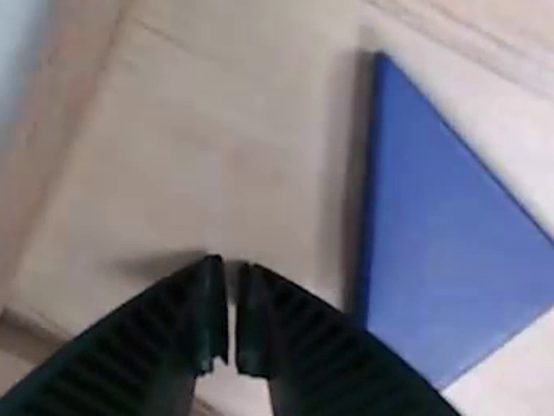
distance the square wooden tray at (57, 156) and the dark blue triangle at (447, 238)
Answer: about 6.9 centimetres
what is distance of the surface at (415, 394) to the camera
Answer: about 9.7 centimetres
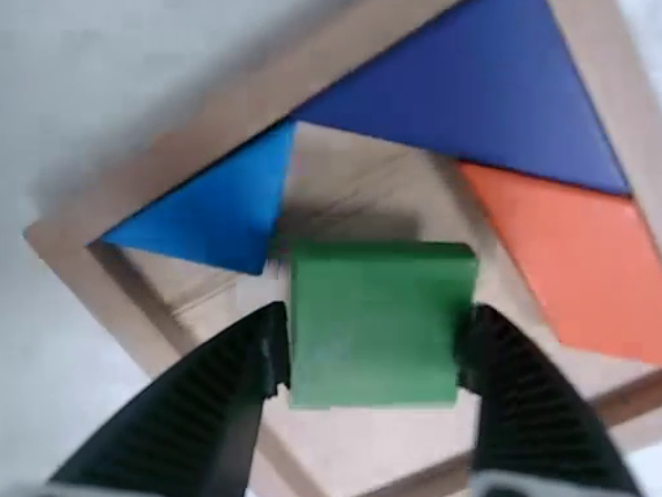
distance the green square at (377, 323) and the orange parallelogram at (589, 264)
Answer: about 4.3 centimetres
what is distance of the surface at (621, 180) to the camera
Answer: about 10.7 centimetres
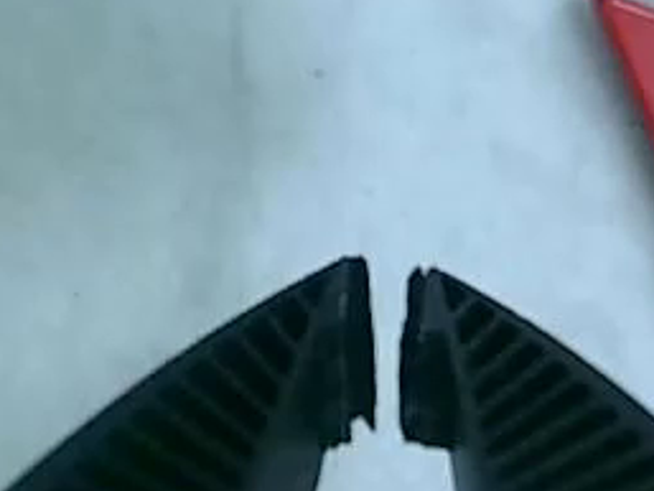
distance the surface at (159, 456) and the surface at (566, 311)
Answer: about 7.0 centimetres
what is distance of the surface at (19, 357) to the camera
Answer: about 16.4 centimetres
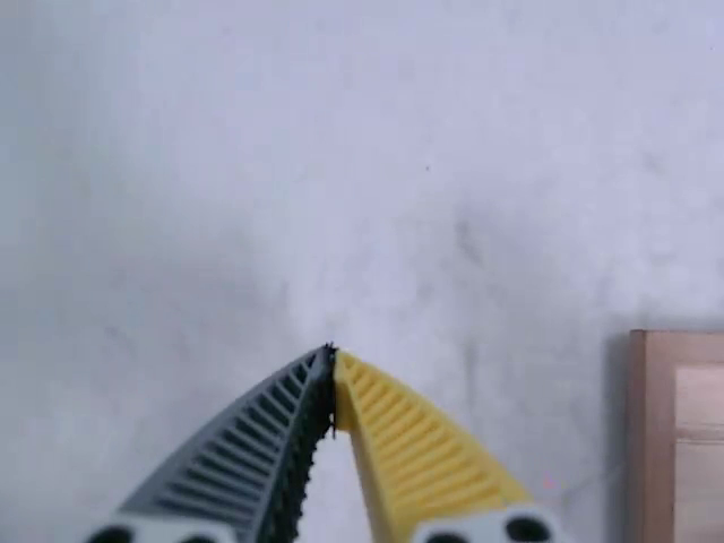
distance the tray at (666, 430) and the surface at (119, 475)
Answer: about 17.5 centimetres
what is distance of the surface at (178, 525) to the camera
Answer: about 7.6 centimetres
